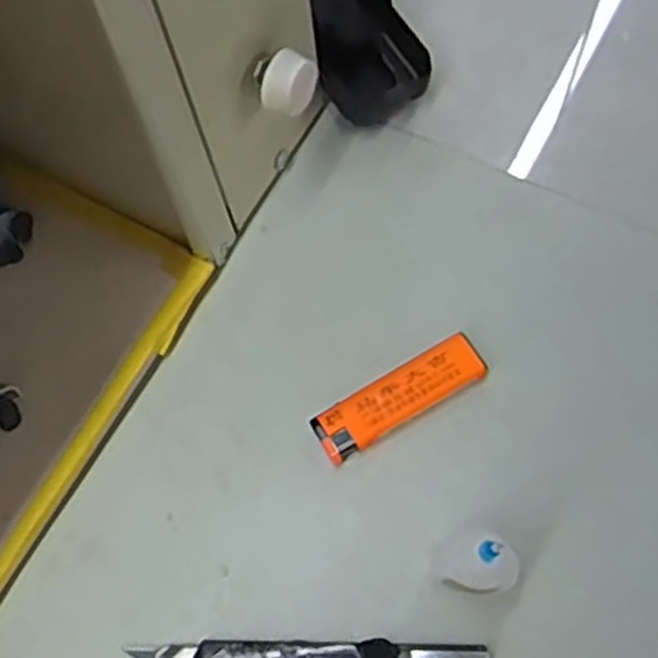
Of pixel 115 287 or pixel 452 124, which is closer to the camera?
pixel 115 287

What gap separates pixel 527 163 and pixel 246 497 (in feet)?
0.695

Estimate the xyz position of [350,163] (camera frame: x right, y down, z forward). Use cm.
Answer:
(1.1, -8.5, 41.7)

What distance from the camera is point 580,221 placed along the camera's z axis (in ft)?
1.286

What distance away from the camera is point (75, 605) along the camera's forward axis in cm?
33.9

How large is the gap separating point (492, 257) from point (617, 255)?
57mm

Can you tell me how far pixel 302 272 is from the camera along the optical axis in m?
0.393

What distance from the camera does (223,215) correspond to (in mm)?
377

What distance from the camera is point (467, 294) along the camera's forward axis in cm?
38.4

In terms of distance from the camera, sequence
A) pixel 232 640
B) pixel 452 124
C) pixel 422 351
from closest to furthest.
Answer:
pixel 232 640 → pixel 422 351 → pixel 452 124

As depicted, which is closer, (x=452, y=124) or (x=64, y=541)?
(x=64, y=541)

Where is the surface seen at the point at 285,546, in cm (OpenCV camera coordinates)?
(-1.9, 9.5, 34.5)

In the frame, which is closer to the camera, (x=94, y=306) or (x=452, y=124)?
(x=94, y=306)

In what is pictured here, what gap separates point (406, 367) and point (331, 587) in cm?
10.1

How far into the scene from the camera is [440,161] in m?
0.413

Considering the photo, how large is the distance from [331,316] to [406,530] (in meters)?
0.106

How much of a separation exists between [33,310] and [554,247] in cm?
24.9

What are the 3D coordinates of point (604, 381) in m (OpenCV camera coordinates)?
(0.120, 0.023, 0.357)

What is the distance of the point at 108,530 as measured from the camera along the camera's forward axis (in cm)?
35.2

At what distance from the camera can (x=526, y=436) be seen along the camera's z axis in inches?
13.85

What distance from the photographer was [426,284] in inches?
15.30

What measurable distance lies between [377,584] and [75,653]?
131mm

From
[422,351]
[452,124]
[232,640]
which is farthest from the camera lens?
[452,124]
